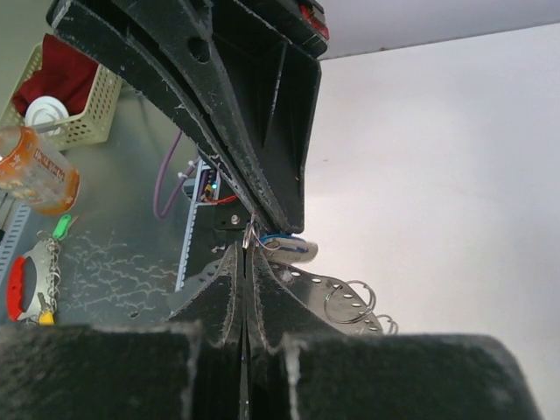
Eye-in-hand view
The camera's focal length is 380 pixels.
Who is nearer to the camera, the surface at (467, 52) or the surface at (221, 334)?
the surface at (221, 334)
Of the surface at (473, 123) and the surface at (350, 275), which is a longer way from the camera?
the surface at (473, 123)
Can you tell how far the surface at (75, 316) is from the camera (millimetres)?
540 millimeters
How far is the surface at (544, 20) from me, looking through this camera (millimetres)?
692 millimeters
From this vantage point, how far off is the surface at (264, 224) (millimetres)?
159 millimeters
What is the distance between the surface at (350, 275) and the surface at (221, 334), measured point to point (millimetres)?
448 millimeters
